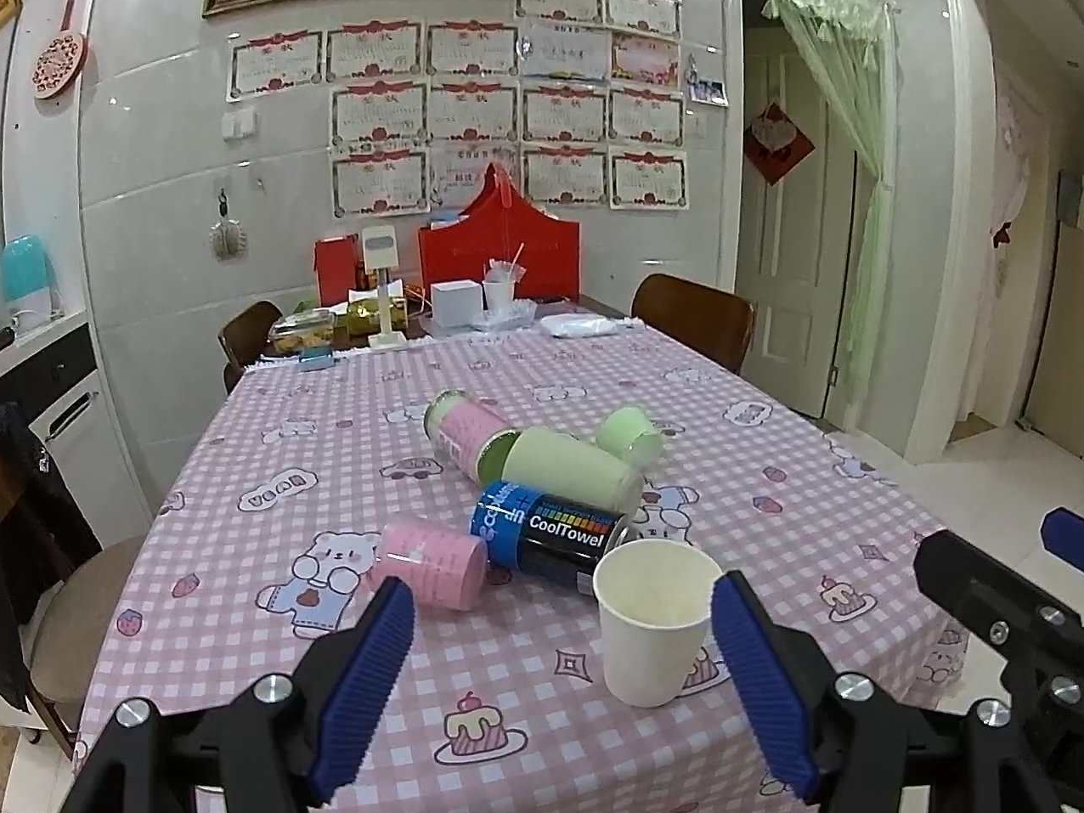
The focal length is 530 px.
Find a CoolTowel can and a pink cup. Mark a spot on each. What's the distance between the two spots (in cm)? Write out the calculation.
CoolTowel can: at (539, 533), depth ~ 36.7 cm
Pink cup: at (439, 563), depth ~ 34.3 cm
Gap in the image plane ~ 6.9 cm
Depth gap = 36.7 - 34.3 = 2.4 cm
Distance = sqrt(gap in the image plane**2 + depth gap**2) = sqrt(6.9**2 + 2.4**2) = 7.3 cm
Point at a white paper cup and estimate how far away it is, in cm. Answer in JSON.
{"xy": [652, 586], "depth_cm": 30.8}
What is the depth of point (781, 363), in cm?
250.6
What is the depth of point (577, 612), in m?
0.37
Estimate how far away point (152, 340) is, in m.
1.18
